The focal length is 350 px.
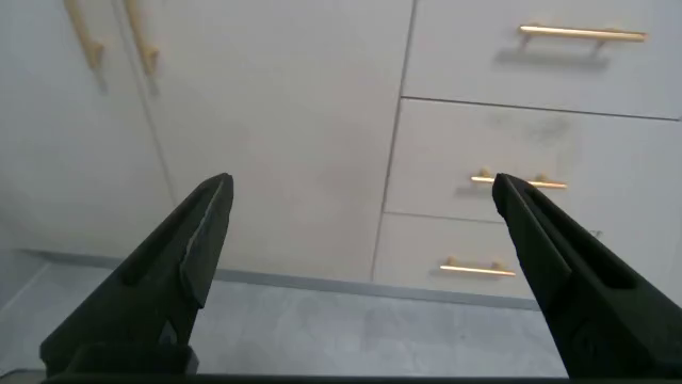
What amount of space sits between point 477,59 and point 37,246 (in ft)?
3.308

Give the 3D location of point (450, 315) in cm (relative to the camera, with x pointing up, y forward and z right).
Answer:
(-28.5, 79.8, 25.3)

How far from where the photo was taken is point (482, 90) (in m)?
0.493

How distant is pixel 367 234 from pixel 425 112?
0.280 m

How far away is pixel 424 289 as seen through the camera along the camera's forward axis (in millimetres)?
827

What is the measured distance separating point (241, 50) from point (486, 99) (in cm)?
35.5

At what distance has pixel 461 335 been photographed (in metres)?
0.764

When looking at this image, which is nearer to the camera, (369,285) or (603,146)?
(603,146)

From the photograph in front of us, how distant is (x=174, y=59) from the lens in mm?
494

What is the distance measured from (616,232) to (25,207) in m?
1.184

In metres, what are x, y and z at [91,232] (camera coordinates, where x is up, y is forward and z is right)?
(-0.089, 0.754, -0.547)

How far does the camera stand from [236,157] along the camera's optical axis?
23.52 inches

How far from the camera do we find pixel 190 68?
0.501 m

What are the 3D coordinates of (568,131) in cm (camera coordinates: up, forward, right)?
(9.1, 52.5, 34.7)

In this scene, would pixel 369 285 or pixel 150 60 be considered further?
pixel 369 285

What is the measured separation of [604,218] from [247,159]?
652 millimetres

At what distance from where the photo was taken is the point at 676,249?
0.655 meters

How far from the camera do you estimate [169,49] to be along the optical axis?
1.592 feet

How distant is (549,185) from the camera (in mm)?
574

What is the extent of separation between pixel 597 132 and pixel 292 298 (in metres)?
0.676

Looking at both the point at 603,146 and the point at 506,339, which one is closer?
the point at 603,146
